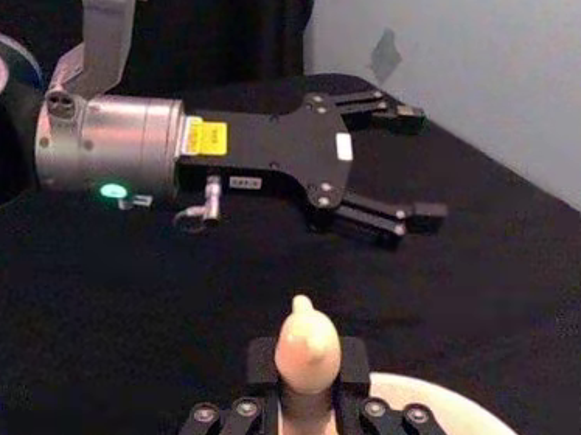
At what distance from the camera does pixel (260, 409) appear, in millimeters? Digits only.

137

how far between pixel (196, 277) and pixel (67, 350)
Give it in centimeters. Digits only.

10.7

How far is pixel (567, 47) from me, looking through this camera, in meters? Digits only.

0.526

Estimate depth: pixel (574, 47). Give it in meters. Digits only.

0.521

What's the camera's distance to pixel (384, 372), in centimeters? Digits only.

38.7

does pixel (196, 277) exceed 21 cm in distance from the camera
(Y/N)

Y

